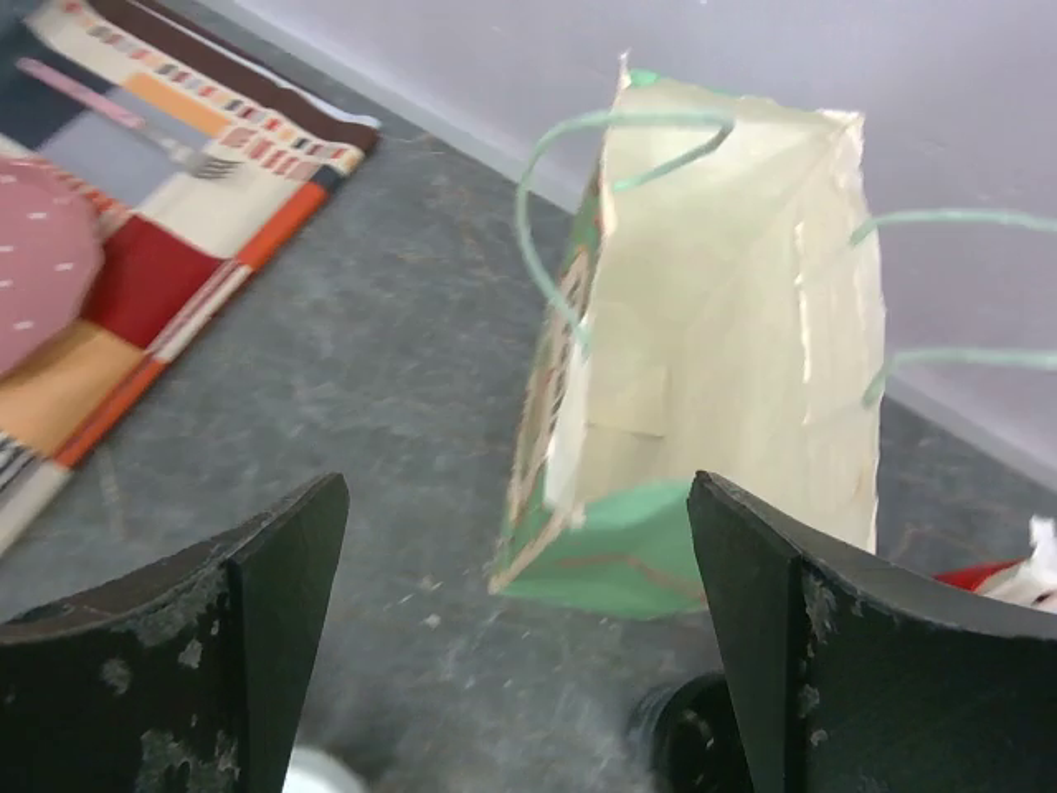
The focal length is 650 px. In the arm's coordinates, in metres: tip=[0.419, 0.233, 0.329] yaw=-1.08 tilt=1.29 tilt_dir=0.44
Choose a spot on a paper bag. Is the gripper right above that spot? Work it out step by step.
Paper bag: pixel (687, 347)
Where the gripper would land: (442, 618)
Gap right in the image ≈ 0.171 m
Gap up in the image ≈ 0.188 m
Image right, in the arm's axes = (cos(yaw), sin(yaw)) = (cos(-1.08), sin(-1.08)) = (0.471, -0.882)
Image up, in the arm's axes = (-sin(yaw), cos(yaw)) = (0.882, 0.471)
Move = gap right × image right + gap up × image up = 0.171 × (0.471, -0.882) + 0.188 × (0.882, 0.471) = (0.246, -0.062) m
New position = tip + move = (0.419, 0.233) + (0.246, -0.062) = (0.665, 0.171) m
Distance to move = √(0.246² + (-0.062)²) = 0.254 m
Lined up (within 0.02 m)? 0.254 ≥ 0.02, so no
